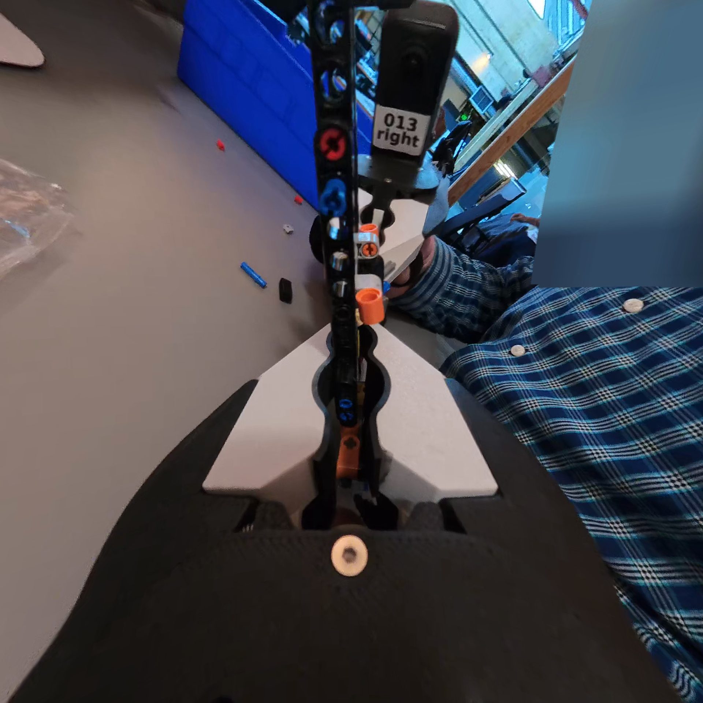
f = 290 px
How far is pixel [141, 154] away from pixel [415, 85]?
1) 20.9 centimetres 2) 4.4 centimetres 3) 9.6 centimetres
1)
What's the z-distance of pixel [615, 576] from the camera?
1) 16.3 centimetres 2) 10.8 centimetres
1)
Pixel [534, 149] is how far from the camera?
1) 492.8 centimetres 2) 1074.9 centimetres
1)
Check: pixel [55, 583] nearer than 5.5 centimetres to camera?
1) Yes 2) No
2)
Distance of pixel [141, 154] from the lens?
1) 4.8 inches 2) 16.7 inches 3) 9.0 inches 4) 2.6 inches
3)
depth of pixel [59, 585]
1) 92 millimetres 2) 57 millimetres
1)
